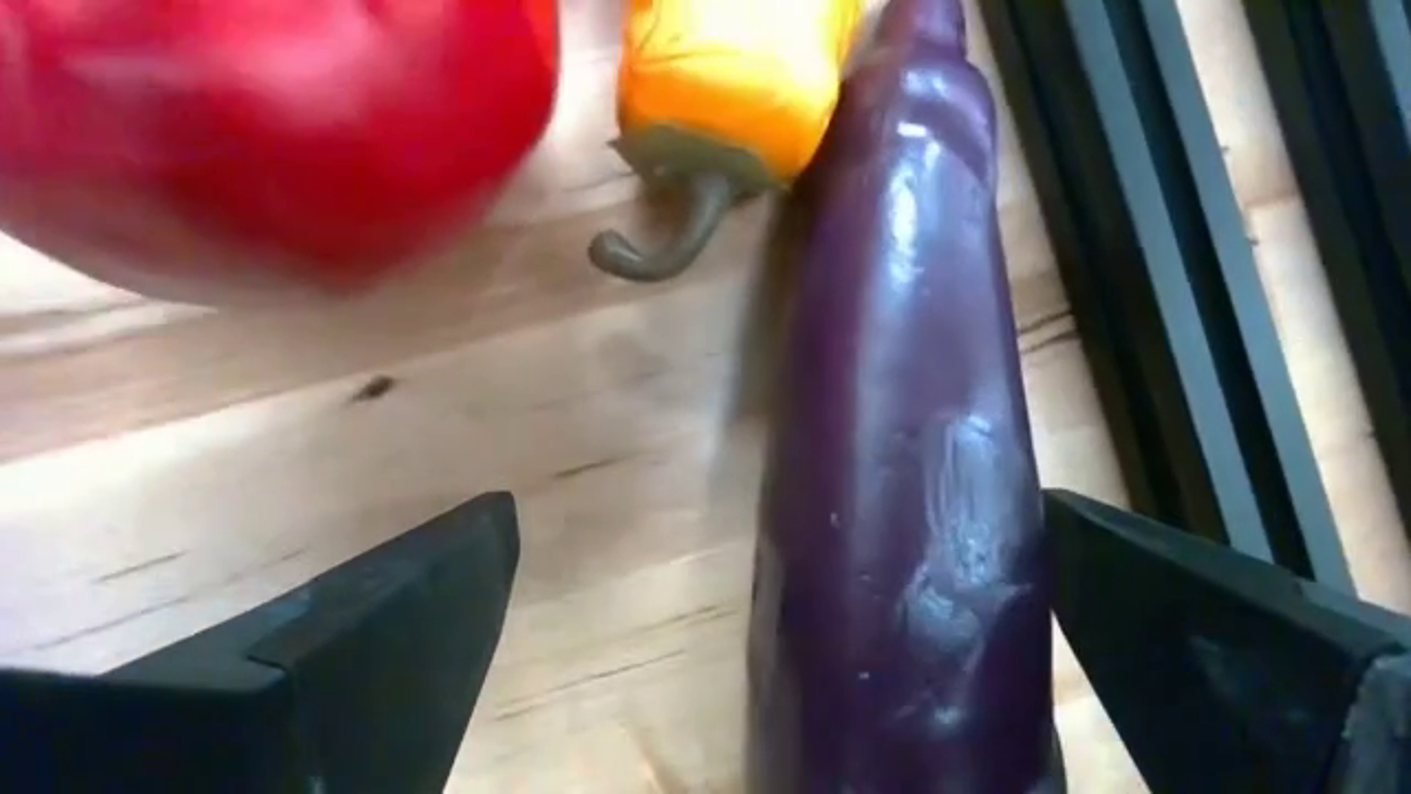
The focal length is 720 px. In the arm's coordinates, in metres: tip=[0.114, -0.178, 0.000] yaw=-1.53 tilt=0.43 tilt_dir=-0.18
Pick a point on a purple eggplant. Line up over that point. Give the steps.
Purple eggplant: pixel (905, 442)
Spot straight below the gripper: (789, 520)
Offset right in the picture ≈ 0.010 m
Offset up in the picture ≈ 0.012 m
Picture right, in the arm's axes = (cos(yaw), sin(yaw)) = (cos(-1.53), sin(-1.53)) = (0.041, -0.999)
Picture up, in the arm's axes = (-sin(yaw), cos(yaw)) = (0.999, 0.041)
Move = offset right × picture right + offset up × picture up = 0.010 × (0.041, -0.999) + 0.012 × (0.999, 0.041) = (0.012, -0.009) m
Target = tip + move = (0.114, -0.178) + (0.012, -0.009) = (0.126, -0.187) m
Length of the move = √(0.012² + (-0.009)²) = 0.015 m
Lined up to begin with (within 0.02 m)? 0.015 < 0.02, so yes
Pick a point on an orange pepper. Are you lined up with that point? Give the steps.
Orange pepper: pixel (728, 80)
Spot straight below the gripper: (789, 520)
Offset right in the picture ≈ -0.012 m
Offset up in the picture ≈ 0.060 m
Picture right, in the arm's axes = (cos(yaw), sin(yaw)) = (cos(-1.53), sin(-1.53)) = (0.041, -0.999)
Picture up, in the arm's axes = (-sin(yaw), cos(yaw)) = (0.999, 0.041)
Move = offset right × picture right + offset up × picture up = -0.012 × (0.041, -0.999) + 0.060 × (0.999, 0.041) = (0.059, 0.014) m
Target = tip + move = (0.114, -0.178) + (0.059, 0.014) = (0.173, -0.164) m
Length of the move = √(0.059² + 0.014²) = 0.061 m
Lined up (within 0.02 m)? 0.061 ≥ 0.02, so no
